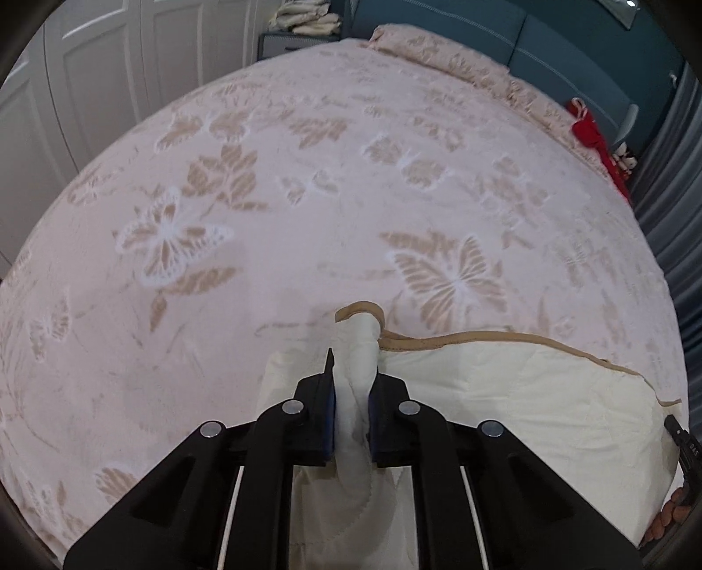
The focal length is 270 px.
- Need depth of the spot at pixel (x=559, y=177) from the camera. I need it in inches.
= 20
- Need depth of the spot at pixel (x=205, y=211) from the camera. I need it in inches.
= 9
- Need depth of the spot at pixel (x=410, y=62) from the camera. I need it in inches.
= 32
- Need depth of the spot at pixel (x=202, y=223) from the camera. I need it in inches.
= 8
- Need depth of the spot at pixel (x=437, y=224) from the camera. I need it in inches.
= 11
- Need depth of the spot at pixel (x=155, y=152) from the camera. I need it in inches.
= 10
